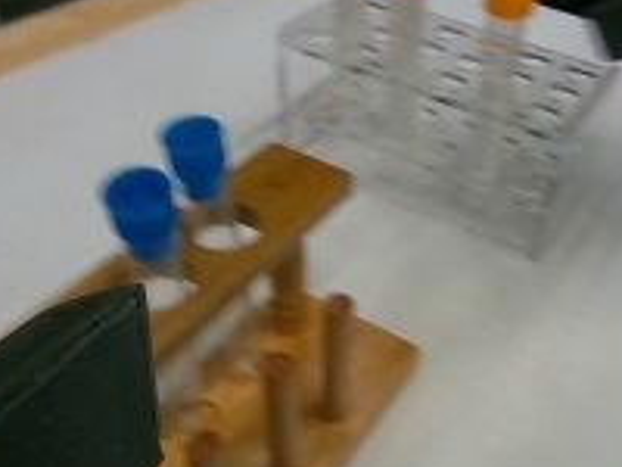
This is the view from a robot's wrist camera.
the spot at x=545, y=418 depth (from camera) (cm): 25.2
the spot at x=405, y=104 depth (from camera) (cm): 32.3
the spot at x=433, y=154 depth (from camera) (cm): 33.1
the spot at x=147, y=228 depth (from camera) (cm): 16.4
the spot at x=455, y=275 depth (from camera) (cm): 31.6
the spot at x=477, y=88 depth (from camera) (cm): 30.6
